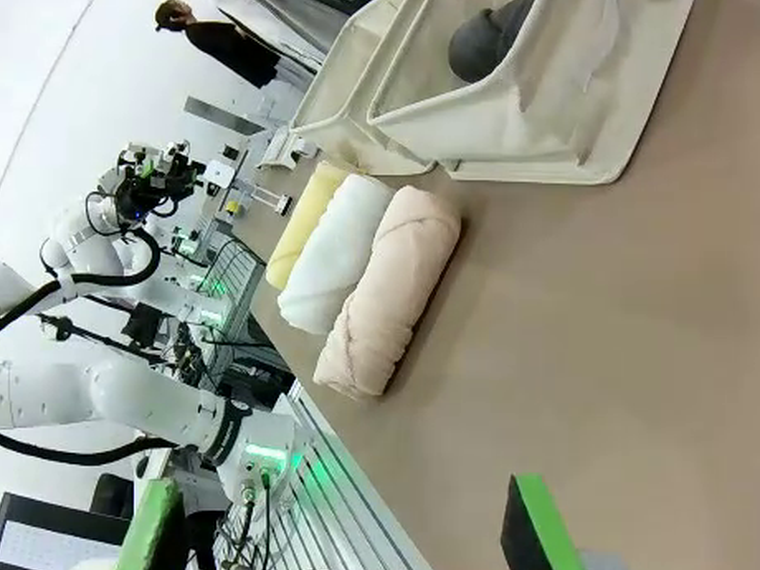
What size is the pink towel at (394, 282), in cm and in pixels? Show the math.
True size: about 21.0 cm
Edges: (342, 393), (435, 197)
Size in the image = sqrt((435 - 342)^2 + (393 - 197)^2) = 217 px
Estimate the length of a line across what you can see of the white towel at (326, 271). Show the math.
True size: about 21.0 cm
Edges: (296, 326), (378, 180)
Size in the image = sqrt((378 - 296)^2 + (326 - 180)^2) = 167 px
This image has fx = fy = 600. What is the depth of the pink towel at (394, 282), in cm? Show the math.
Distance from the camera = focal length * true size / size in the image = 600 * 21.0 / 217 = 58.1 cm
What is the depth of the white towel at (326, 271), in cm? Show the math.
Distance from the camera = focal length * true size / size in the image = 600 * 21.0 / 167 = 75.4 cm
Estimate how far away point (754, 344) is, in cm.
27.3
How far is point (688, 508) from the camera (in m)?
0.28
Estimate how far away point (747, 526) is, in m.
0.24
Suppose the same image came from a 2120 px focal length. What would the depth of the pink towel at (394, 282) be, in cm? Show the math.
Distance from the camera = focal length * true size / size in the image = 2120 * 21.0 / 217 = 205.2 cm
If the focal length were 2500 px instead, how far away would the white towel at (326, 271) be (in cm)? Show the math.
Distance from the camera = focal length * true size / size in the image = 2500 * 21.0 / 167 = 314.4 cm
